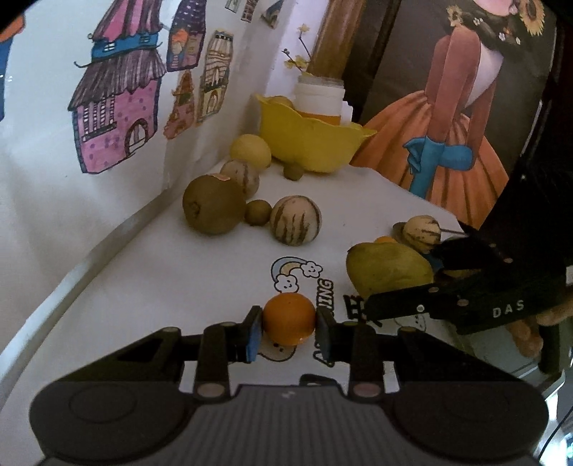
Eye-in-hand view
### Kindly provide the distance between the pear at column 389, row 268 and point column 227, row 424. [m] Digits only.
0.156

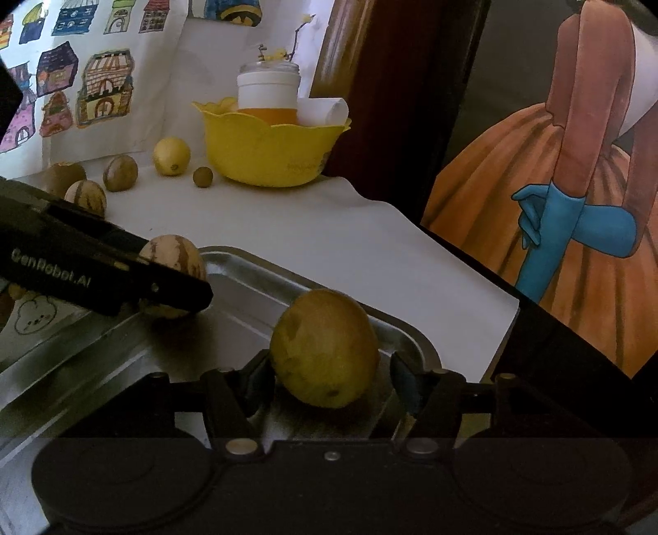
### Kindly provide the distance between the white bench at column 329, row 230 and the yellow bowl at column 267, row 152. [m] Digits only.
0.118

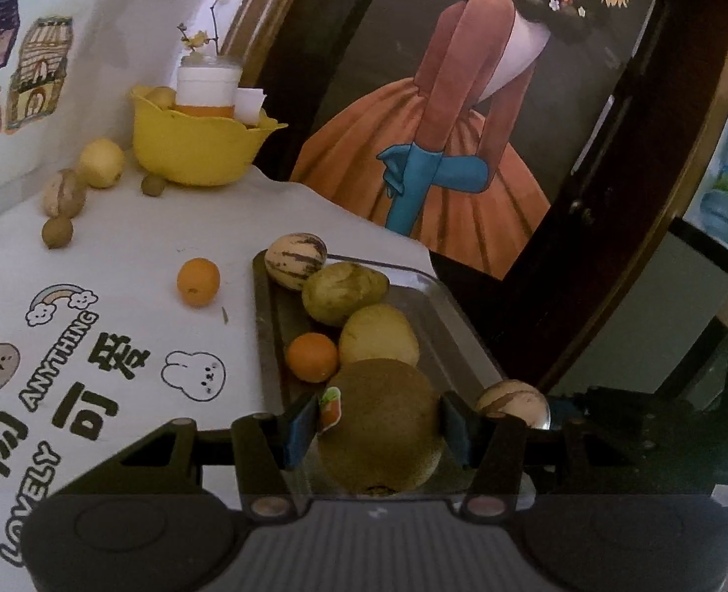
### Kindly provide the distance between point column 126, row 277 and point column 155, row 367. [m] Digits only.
0.094

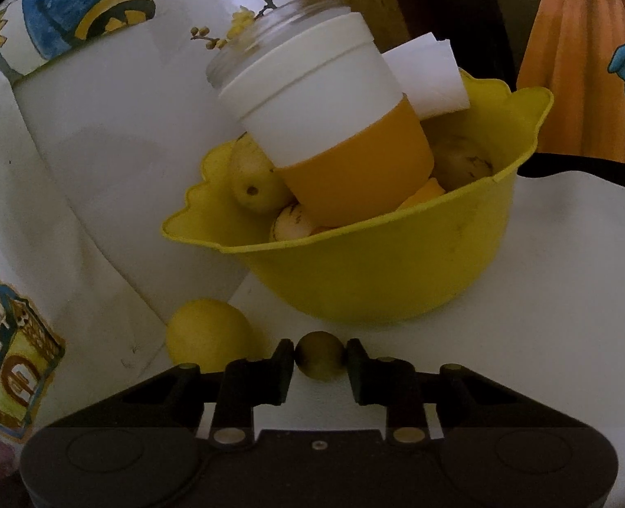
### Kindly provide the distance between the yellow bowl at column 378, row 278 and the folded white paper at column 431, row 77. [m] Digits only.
0.120

